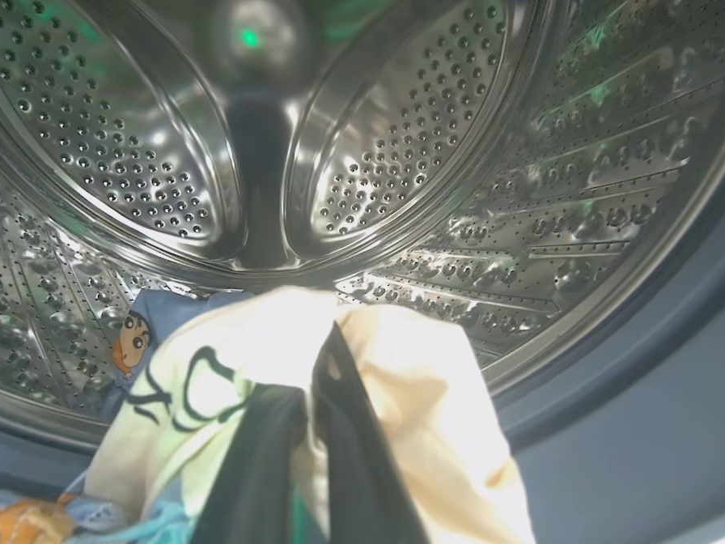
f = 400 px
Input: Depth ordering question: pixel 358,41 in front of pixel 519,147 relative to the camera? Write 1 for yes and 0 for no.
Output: 1
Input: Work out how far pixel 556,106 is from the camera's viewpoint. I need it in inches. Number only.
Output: 13.4
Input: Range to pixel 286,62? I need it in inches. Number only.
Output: 11.7
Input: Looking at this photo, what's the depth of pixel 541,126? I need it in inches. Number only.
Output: 13.9
